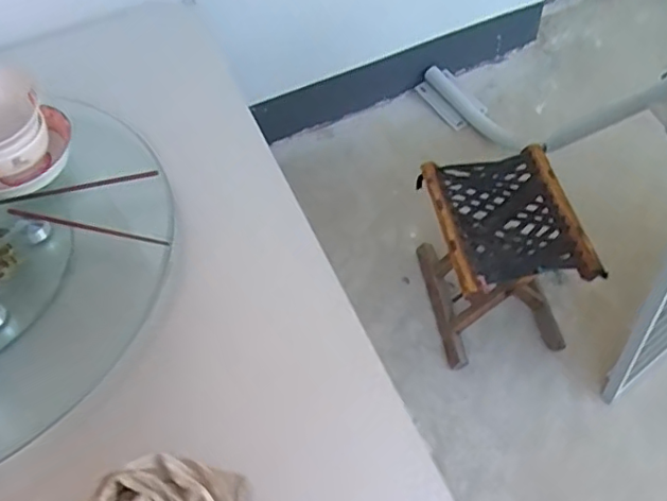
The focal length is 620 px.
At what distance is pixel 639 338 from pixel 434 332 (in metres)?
0.435

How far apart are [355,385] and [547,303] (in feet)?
2.327

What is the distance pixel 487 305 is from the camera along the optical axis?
4.108 ft

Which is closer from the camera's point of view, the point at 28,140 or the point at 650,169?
the point at 28,140

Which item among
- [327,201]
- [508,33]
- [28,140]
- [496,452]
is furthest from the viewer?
[508,33]

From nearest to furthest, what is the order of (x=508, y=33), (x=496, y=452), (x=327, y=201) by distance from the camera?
(x=496, y=452), (x=327, y=201), (x=508, y=33)

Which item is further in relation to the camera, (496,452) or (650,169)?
(650,169)

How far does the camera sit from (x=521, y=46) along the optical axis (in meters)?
1.818

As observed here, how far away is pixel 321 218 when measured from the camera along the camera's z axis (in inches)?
62.57

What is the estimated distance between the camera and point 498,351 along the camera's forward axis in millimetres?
1312

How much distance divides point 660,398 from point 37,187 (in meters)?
1.176

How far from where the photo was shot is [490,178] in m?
1.203

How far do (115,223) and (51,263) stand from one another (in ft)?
0.500

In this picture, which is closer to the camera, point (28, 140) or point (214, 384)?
point (214, 384)

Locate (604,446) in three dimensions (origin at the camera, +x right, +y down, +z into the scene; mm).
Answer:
(525, 378, 1182)

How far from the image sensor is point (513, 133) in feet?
5.478

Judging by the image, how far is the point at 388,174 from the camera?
161.8cm

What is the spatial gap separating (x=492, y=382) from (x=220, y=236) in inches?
28.39

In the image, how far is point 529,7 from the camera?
174.8 cm

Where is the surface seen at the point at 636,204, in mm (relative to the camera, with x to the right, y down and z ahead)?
(728, -111, 1463)

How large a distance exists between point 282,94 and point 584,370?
3.157 ft

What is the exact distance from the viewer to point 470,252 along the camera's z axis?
1117 mm

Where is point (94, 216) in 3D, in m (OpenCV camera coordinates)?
(-0.376, -0.054, 1.006)
